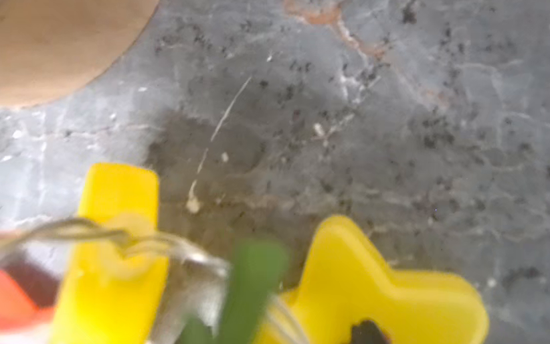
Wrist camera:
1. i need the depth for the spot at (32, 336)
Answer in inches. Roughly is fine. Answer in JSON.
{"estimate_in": 5}
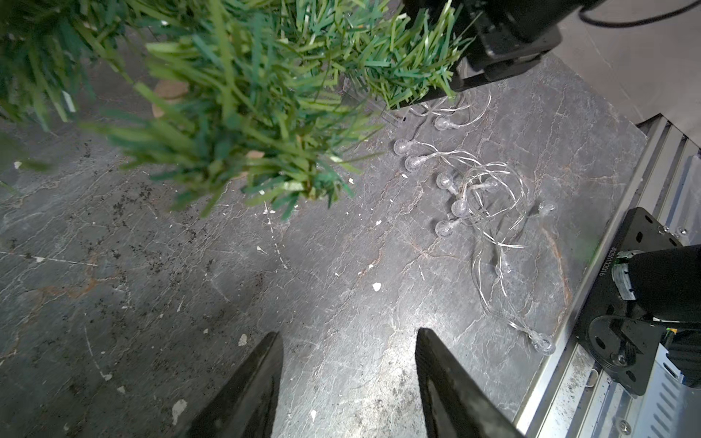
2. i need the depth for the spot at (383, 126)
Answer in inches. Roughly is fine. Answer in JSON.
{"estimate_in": 11}
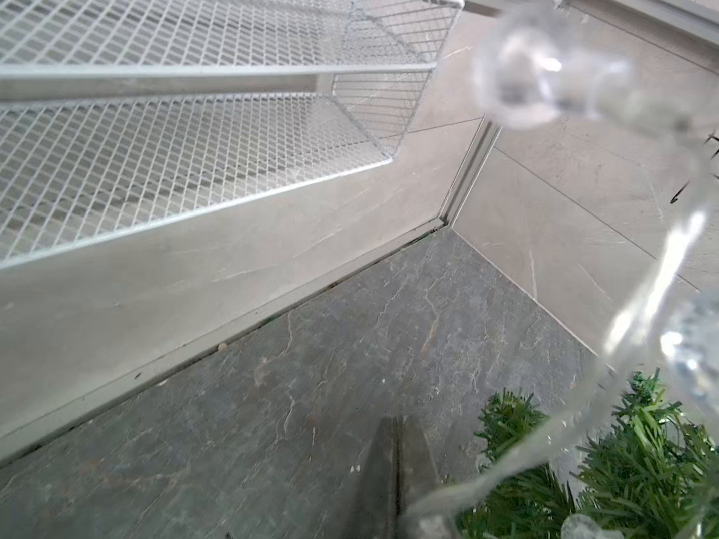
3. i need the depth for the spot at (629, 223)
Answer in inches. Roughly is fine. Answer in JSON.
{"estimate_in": 21}
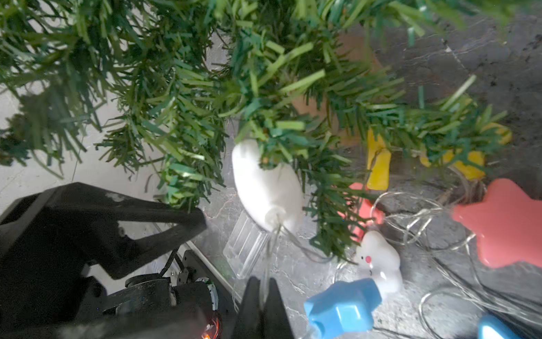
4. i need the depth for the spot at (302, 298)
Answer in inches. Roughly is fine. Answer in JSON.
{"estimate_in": 11}
